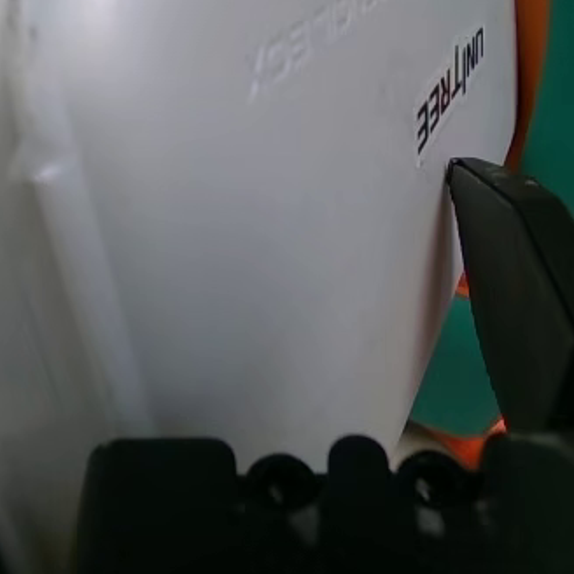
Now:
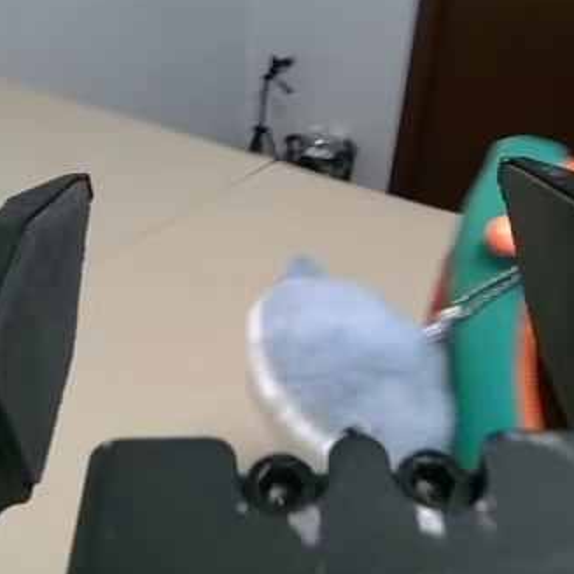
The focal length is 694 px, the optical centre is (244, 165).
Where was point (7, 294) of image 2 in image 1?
on the gripper
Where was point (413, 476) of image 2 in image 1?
on the gripper
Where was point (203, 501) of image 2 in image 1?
on the gripper
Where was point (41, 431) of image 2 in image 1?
on the gripper
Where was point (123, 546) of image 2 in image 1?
on the gripper
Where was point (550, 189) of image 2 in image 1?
on the gripper
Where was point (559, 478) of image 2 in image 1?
on the gripper
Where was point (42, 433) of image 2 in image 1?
on the gripper
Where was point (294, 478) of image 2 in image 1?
on the gripper
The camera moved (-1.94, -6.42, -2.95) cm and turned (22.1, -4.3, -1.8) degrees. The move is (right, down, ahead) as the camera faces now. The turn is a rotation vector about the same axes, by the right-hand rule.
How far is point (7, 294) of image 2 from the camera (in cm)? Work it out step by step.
Same point in image 1: it moves with the camera, so can't triangulate
Estimated depth ~ 9.8 cm
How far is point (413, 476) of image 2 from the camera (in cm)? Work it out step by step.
Same point in image 1: it moves with the camera, so can't triangulate
Estimated depth ~ 6.3 cm
